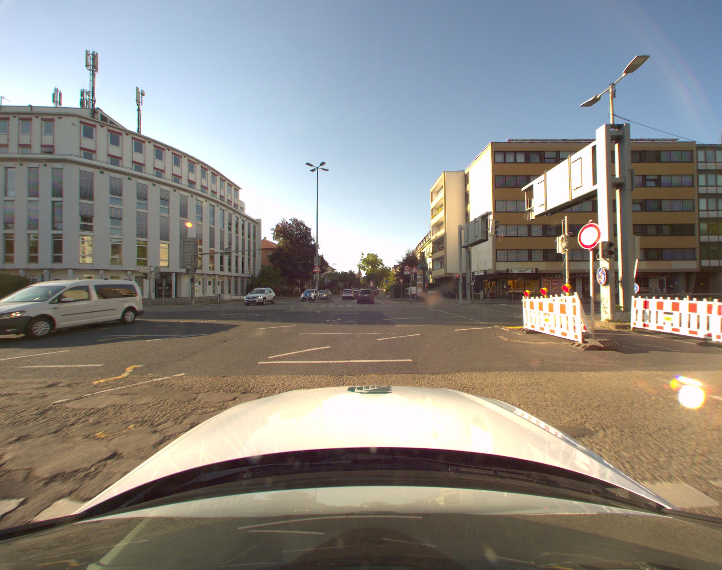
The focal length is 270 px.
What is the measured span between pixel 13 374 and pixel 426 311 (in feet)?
48.3

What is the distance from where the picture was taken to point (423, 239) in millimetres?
60184

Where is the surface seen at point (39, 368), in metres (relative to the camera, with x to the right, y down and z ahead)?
(-6.02, 1.55, 4.98)

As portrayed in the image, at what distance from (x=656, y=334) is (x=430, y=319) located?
6776mm

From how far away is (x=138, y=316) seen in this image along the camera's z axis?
1155 centimetres

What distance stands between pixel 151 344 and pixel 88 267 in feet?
116

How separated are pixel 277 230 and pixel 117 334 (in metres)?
53.1

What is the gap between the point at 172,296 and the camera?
37.1 metres

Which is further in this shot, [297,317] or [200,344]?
[297,317]

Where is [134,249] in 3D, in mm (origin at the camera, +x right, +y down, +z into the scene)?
(-28841, -4122, 33644)

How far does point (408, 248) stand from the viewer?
57.9m

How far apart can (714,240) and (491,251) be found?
26.0m

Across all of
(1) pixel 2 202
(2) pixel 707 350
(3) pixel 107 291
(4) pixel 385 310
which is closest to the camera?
(2) pixel 707 350

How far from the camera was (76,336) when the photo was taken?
8.26 metres

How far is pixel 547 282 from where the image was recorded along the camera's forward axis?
31.6 meters

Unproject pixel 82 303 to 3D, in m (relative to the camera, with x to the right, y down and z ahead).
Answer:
(-9.77, 0.67, 9.32)

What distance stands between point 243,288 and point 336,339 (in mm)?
53808

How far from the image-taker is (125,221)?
3301 centimetres

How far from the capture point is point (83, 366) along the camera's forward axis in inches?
197

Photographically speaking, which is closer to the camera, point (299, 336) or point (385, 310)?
point (299, 336)

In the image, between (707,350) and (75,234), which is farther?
(75,234)

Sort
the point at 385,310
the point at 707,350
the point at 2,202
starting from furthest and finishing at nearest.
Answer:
the point at 2,202 > the point at 385,310 > the point at 707,350

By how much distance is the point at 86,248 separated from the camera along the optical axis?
3236cm
